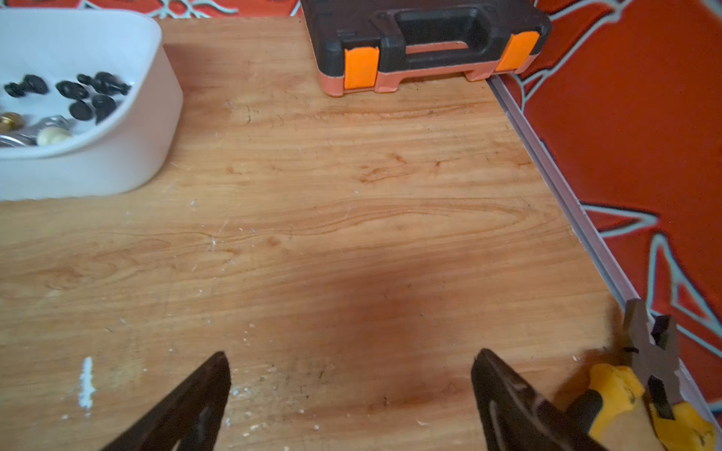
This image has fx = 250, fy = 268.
### Estimate how far the black pawn at (81, 111) sits to the left or right of the gripper tips.
Roughly 26.9 cm to the left for the black pawn at (81, 111).

### What forward advance puts the fingertips level with the black pawn at (81, 111)?
Around 20.1 cm to go.

### What's the vertical misalignment between the gripper heading and the black pawn at (81, 111), seen in the wrist cam?
The black pawn at (81, 111) is 6.6 cm up.

